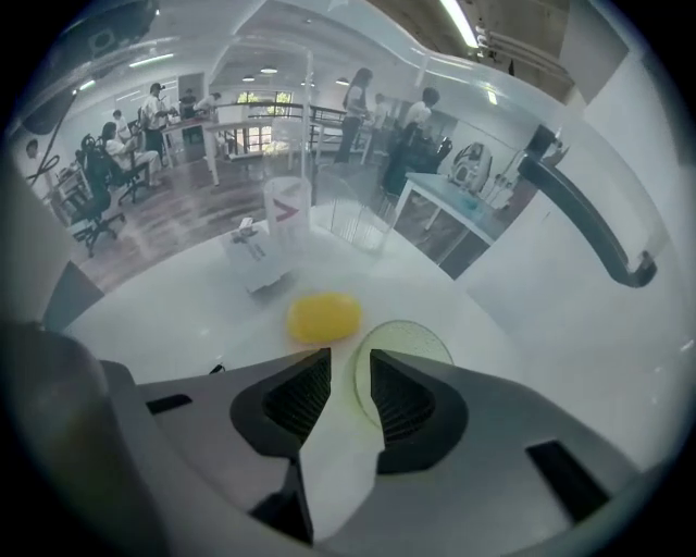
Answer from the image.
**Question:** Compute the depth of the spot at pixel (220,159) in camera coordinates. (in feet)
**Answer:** Maybe 6.4 ft.

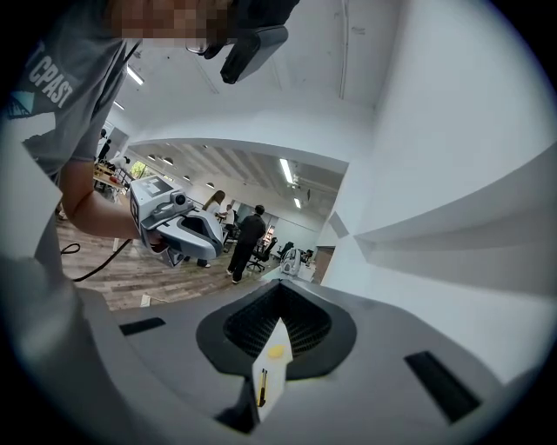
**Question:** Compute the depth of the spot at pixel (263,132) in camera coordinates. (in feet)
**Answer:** Maybe 4.3 ft.

